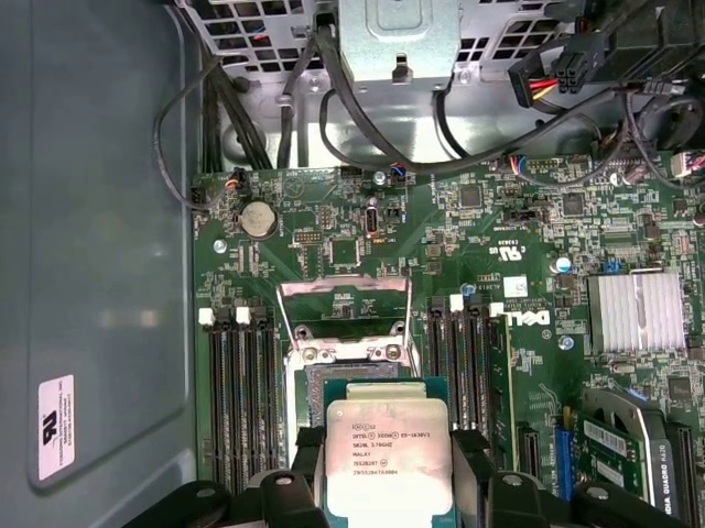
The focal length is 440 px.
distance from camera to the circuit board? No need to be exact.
25 cm

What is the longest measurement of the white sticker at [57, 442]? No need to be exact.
3 cm

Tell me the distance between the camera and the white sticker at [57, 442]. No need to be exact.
14 cm

